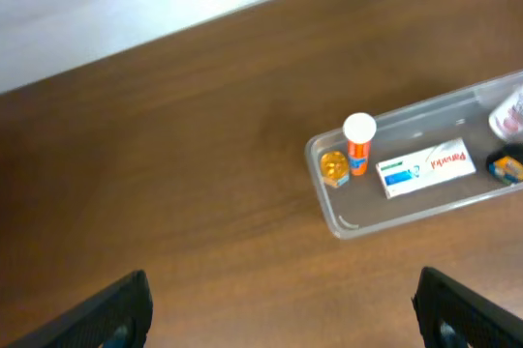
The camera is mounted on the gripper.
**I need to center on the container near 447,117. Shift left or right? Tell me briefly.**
For the container near 447,117, it's right.

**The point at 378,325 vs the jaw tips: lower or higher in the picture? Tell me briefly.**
The point at 378,325 is lower in the picture.

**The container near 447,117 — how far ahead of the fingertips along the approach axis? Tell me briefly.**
That'd be 36cm.

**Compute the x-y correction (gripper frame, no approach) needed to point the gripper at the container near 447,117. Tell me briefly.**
It's 23cm right and 5cm down.

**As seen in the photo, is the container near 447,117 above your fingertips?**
Yes.

